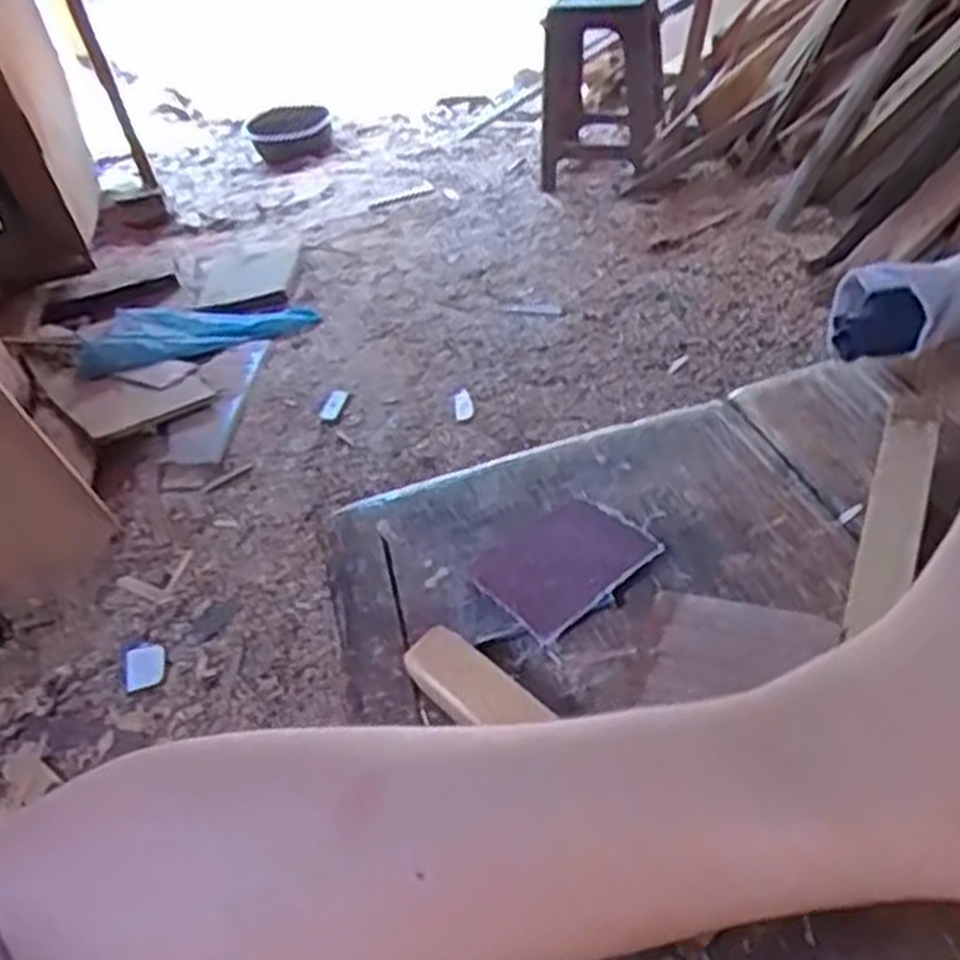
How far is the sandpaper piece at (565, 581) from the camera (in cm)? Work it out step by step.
Endpoints: (505, 612), (619, 513)
Real size ≈ 5.4 cm
Size in pixels = √((619 - 505)² + (612 - 513)²) = 151 px
Focal length ≈ 970 px
Distance from the camera = focal length × real size / size in pixels = 970 × 5.4 / 151 = 34.7 cm
